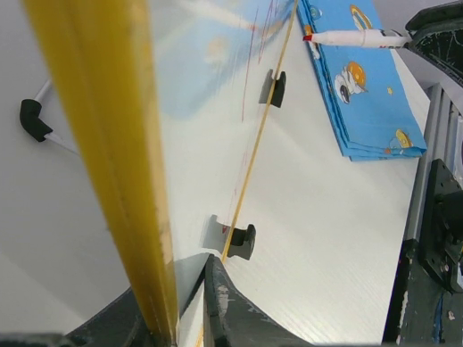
how far in front of the tool tip is the marker located at (389,39), along the approach
Give it in mm. Use a full sentence.
=> Ignoring sideways offset, the marker located at (389,39) is ahead of the fingertips along the tool axis by 133 mm.
Does the marker located at (389,39) lie on the left-hand or right-hand side of the gripper? Use a full sentence.
=> The lateral correction needed for the marker located at (389,39) is to the right.
